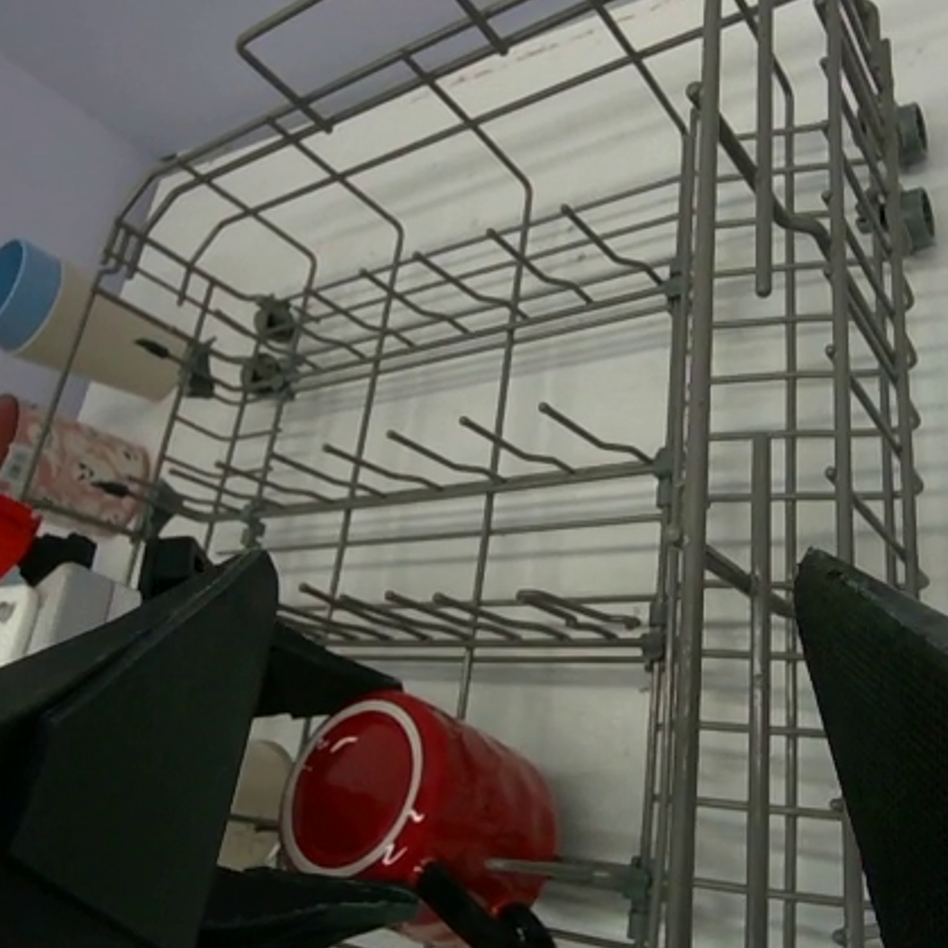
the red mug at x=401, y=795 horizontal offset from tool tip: 2.0 inches to the left
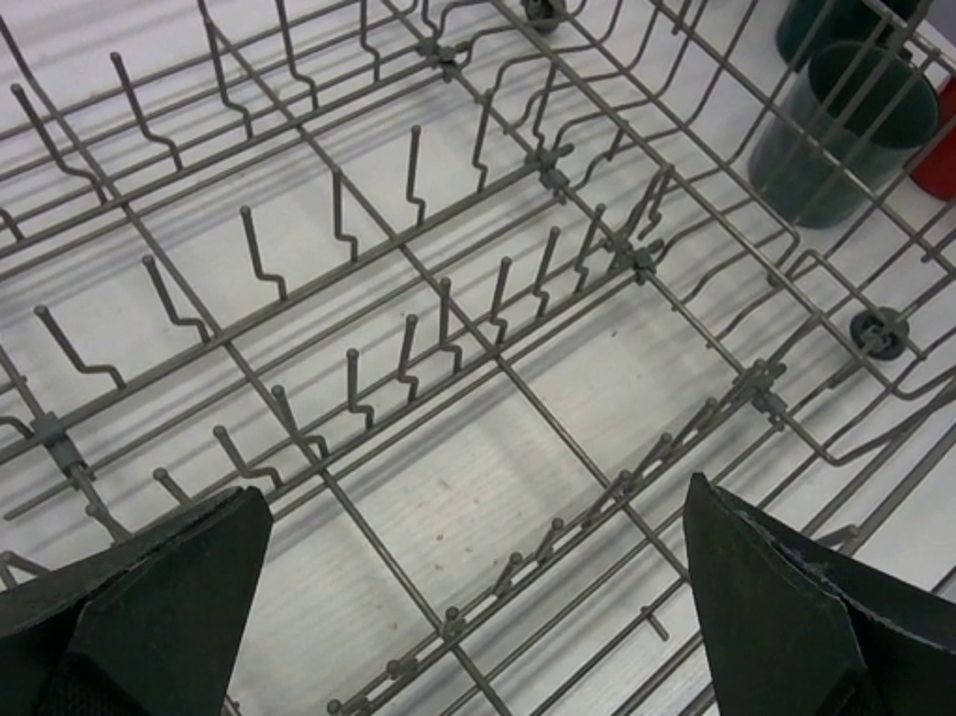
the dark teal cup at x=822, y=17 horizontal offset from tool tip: 7.2 inches to the right
